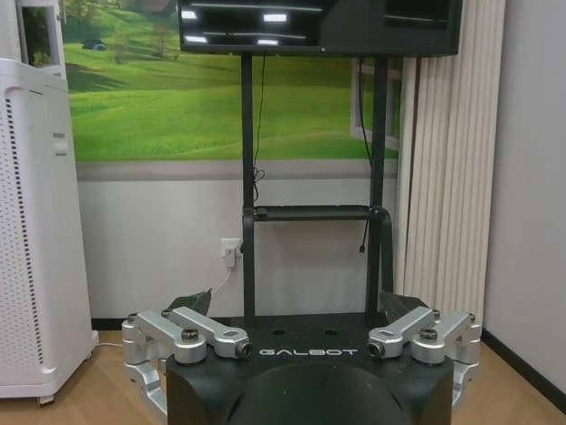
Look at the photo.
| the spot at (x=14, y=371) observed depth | 108 cm |
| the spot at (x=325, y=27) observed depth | 121 cm |
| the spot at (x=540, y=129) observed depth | 123 cm |
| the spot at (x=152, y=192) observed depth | 152 cm |
